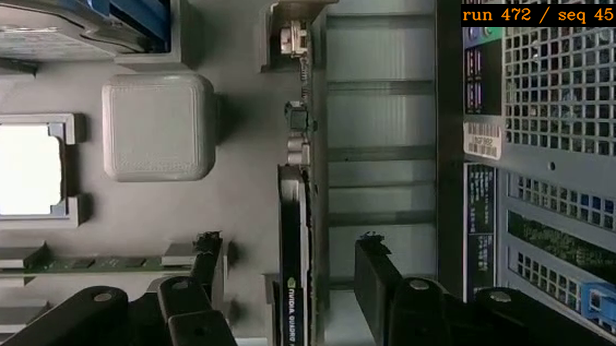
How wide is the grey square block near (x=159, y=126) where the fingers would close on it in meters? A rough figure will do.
In reality, the grey square block near (x=159, y=126) is 0.03 m wide.
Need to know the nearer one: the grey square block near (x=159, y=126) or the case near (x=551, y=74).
Comparing the grey square block near (x=159, y=126) and the case near (x=551, y=74), the smaller distance from the camera belongs to the grey square block.
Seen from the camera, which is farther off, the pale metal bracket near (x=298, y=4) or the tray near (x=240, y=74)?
Of the two, the pale metal bracket near (x=298, y=4) and the tray near (x=240, y=74), the farther is the tray.
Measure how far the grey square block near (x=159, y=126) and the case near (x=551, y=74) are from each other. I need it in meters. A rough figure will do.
A straight line from the grey square block near (x=159, y=126) to the case near (x=551, y=74) would be 0.15 m long.
